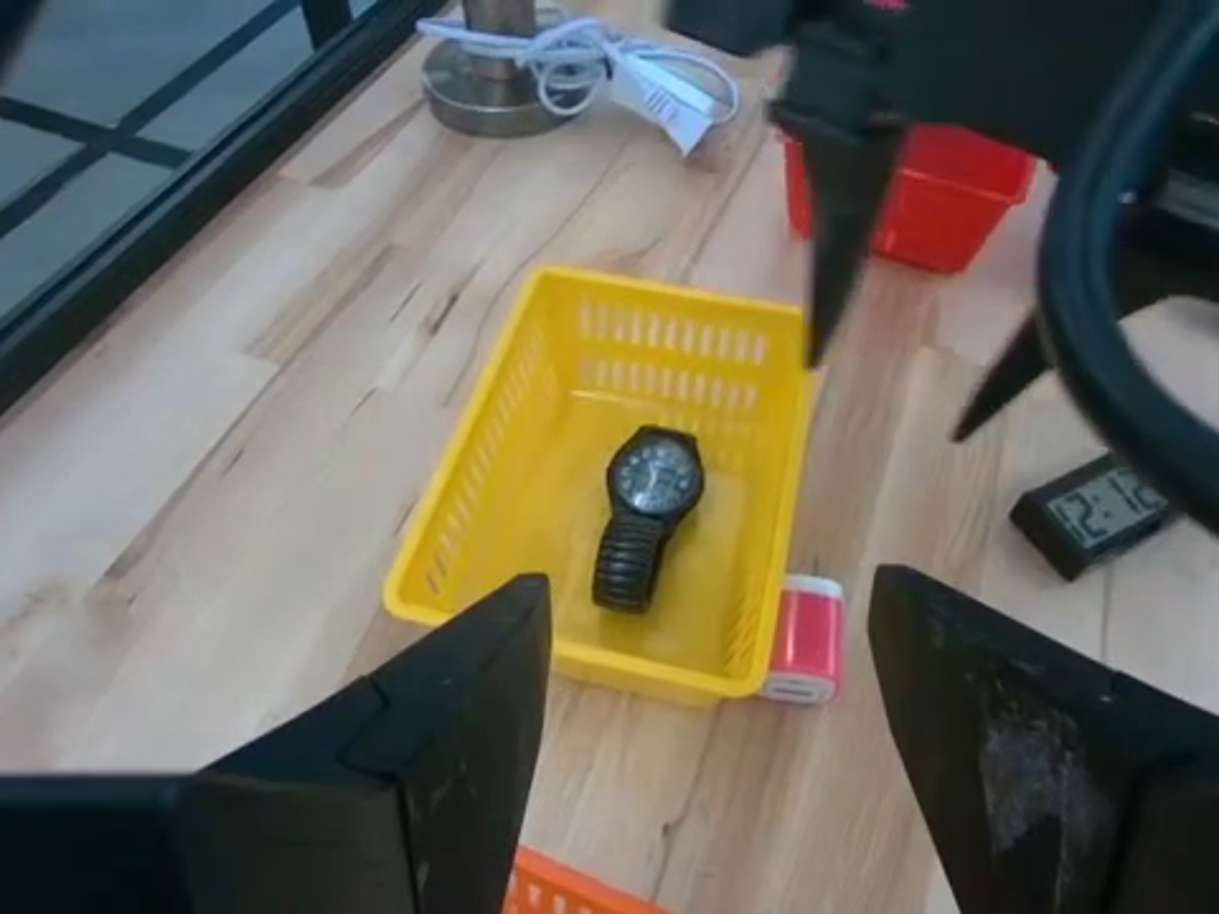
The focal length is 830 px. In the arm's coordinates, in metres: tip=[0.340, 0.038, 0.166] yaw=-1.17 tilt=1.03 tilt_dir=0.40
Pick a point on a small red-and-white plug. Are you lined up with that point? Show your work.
Small red-and-white plug: pixel (806, 633)
Spot straight below the gripper: (680, 896)
Offset right in the image ≈ 0.041 m
Offset up in the image ≈ 0.071 m
Image right, in the arm's axes = (cos(yaw), sin(yaw)) = (cos(-1.17), sin(-1.17)) = (0.390, -0.921)
Image up, in the arm's axes = (-sin(yaw), cos(yaw)) = (0.921, 0.390)
Move = offset right × image right + offset up × image up = 0.041 × (0.390, -0.921) + 0.071 × (0.921, 0.390) = (0.081, -0.010) m
Goal = tip + move = (0.340, 0.038) + (0.081, -0.010) = (0.421, 0.028) m
Distance to move = √(0.081² + (-0.010)²) = 0.082 m
Lined up (within 0.02 m)? 0.082 ≥ 0.02, so no
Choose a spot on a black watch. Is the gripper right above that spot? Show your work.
Black watch: pixel (646, 509)
Spot straight below the gripper: (680, 896)
Offset right in the image ≈ -0.010 m
Offset up in the image ≈ 0.124 m
Image right, in the arm's axes = (cos(yaw), sin(yaw)) = (cos(-1.17), sin(-1.17)) = (0.390, -0.921)
Image up, in the arm's axes = (-sin(yaw), cos(yaw)) = (0.921, 0.390)
Move = offset right × image right + offset up × image up = -0.010 × (0.390, -0.921) + 0.124 × (0.921, 0.390) = (0.110, 0.058) m
Goal = tip + move = (0.340, 0.038) + (0.110, 0.058) = (0.450, 0.096) m
Distance to move = √(0.110² + 0.058²) = 0.124 m
Lined up (within 0.02 m)? 0.124 ≥ 0.02, so no
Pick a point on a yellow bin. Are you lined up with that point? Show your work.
Yellow bin: pixel (496, 483)
Spot straight below the gripper: (680, 896)
Offset right in the image ≈ -0.064 m
Offset up in the image ≈ 0.128 m
Image right, in the arm's axes = (cos(yaw), sin(yaw)) = (cos(-1.17), sin(-1.17)) = (0.390, -0.921)
Image up, in the arm's axes = (-sin(yaw), cos(yaw)) = (0.921, 0.390)
Move = offset right × image right + offset up × image up = -0.064 × (0.390, -0.921) + 0.128 × (0.921, 0.390) = (0.093, 0.109) m
Goal = tip + move = (0.340, 0.038) + (0.093, 0.109) = (0.433, 0.147) m
Distance to move = √(0.093² + 0.109²) = 0.143 m
Lined up (within 0.02 m)? 0.143 ≥ 0.02, so no
